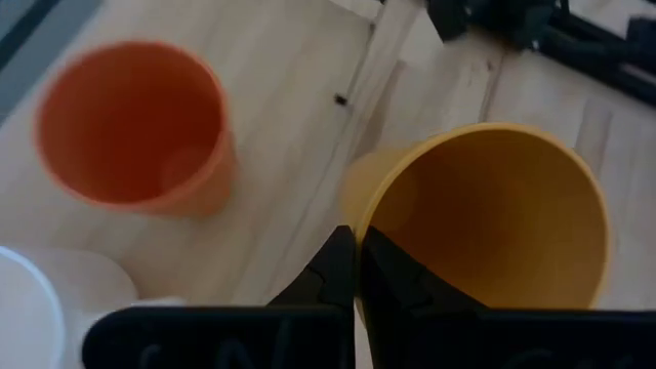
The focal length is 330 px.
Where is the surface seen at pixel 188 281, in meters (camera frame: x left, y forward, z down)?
(0.153, 0.355, 0.100)

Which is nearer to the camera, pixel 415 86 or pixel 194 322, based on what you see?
pixel 194 322

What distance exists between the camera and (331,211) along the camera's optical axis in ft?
1.290

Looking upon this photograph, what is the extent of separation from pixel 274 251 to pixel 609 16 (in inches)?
24.26

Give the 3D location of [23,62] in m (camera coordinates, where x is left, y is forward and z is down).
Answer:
(0.363, 0.388, -0.149)

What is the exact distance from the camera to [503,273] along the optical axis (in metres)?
0.139

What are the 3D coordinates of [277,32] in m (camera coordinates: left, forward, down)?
(0.071, 0.439, -0.207)

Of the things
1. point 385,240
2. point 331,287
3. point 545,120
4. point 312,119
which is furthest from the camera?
point 545,120

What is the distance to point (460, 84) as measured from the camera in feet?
1.503

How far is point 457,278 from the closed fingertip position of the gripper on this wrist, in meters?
0.070

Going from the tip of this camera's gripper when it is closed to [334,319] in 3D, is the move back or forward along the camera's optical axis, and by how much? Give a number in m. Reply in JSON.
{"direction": "back", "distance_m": 0.074}

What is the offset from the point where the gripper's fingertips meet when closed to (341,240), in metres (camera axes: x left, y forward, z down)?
(0.007, -0.017, -0.005)

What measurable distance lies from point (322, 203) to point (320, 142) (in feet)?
0.249

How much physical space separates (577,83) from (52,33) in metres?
0.710

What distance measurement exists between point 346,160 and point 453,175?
0.822 feet

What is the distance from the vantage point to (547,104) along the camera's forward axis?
0.469 m

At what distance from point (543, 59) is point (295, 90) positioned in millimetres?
372

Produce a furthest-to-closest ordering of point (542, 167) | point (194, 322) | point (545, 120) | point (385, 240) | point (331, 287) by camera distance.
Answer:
point (545, 120) > point (542, 167) > point (385, 240) > point (331, 287) > point (194, 322)

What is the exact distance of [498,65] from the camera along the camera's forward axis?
0.474m

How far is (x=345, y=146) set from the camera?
415 millimetres

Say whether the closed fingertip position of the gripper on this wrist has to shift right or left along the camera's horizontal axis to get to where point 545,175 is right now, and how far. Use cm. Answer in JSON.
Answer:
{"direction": "right", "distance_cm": 6.8}

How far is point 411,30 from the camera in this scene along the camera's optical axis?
46.9 cm

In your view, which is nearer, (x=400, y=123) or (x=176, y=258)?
(x=176, y=258)

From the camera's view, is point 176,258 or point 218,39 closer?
point 176,258

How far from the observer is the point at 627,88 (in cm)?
48.3

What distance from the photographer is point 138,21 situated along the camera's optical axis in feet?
1.371
